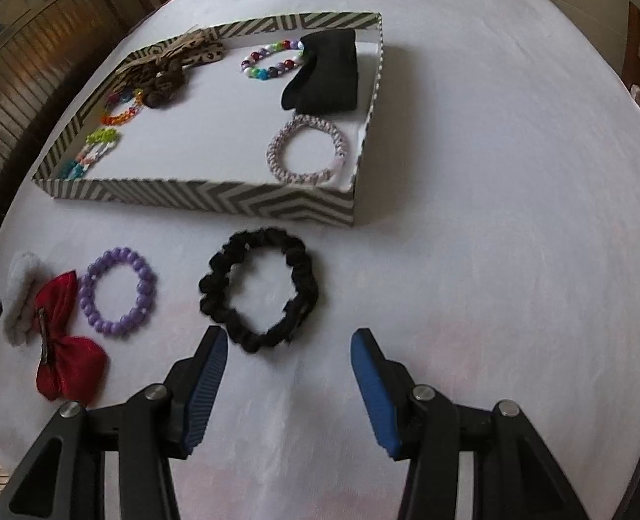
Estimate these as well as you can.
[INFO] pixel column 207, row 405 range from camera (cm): 8.0
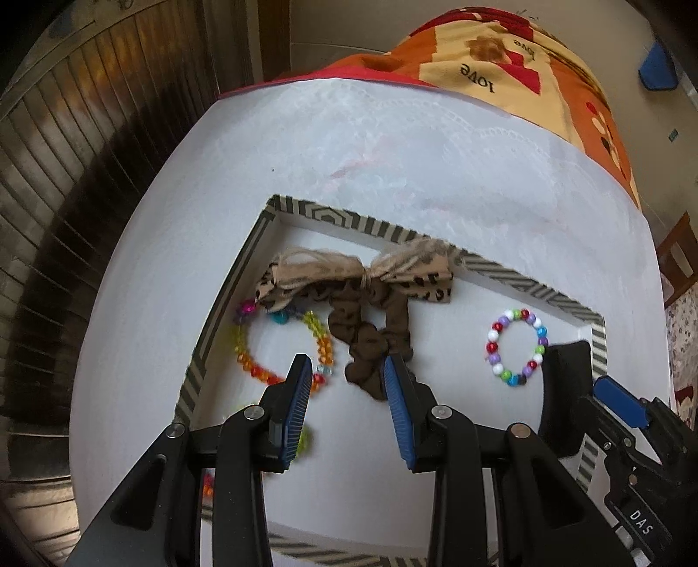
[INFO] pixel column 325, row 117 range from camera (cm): 23.1
